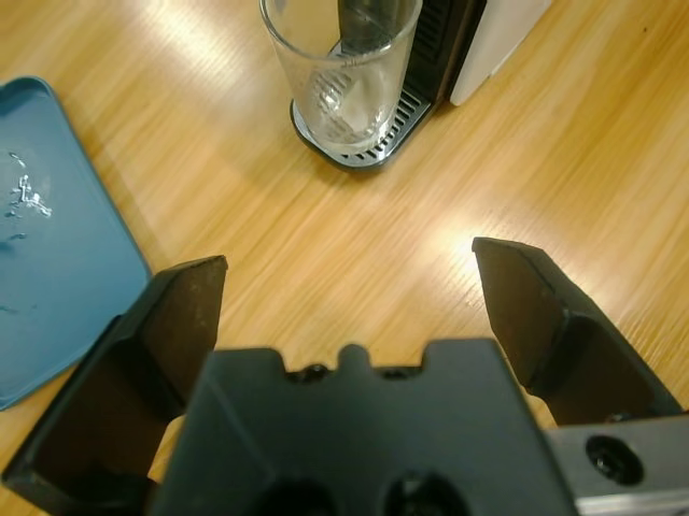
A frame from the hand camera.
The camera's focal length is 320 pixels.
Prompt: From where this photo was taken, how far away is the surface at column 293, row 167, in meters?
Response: 0.245 m

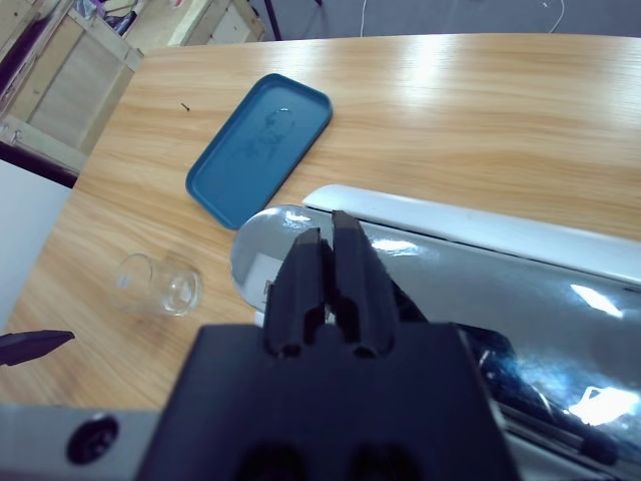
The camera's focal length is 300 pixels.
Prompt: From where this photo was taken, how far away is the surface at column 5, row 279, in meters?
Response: 0.607 m

